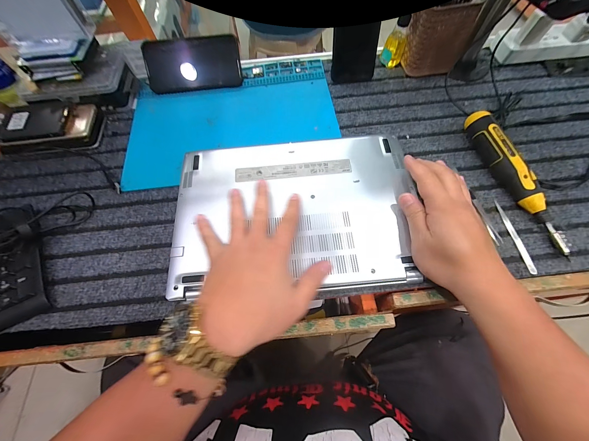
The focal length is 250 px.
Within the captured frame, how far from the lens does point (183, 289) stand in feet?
0.97

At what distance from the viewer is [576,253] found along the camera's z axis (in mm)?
309

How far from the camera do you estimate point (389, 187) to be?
0.34 metres

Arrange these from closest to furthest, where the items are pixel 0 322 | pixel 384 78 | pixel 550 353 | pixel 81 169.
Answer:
pixel 550 353 < pixel 0 322 < pixel 81 169 < pixel 384 78

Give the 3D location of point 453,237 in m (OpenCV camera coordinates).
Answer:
(0.167, 0.018, 0.260)

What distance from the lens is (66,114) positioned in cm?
39.5

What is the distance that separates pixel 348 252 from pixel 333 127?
0.22 meters

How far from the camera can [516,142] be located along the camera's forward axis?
1.265ft

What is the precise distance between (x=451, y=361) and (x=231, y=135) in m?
0.54

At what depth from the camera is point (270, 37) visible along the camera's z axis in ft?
3.50

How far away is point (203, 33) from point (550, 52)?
116.1 centimetres

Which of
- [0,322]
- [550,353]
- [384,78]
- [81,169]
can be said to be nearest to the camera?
[550,353]

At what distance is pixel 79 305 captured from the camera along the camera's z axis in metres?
0.31

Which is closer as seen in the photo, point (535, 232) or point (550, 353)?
point (550, 353)

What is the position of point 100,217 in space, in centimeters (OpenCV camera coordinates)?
(-28.0, -0.5, 35.8)

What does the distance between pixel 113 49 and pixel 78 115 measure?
0.411 ft

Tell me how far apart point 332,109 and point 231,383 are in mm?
856

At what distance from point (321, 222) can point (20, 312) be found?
385 mm

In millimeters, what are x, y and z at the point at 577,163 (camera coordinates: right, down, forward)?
(415, -84, 363)

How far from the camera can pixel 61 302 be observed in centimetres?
31.6

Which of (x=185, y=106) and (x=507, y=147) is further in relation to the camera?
(x=185, y=106)

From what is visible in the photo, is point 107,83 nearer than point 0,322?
No

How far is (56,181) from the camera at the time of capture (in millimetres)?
386
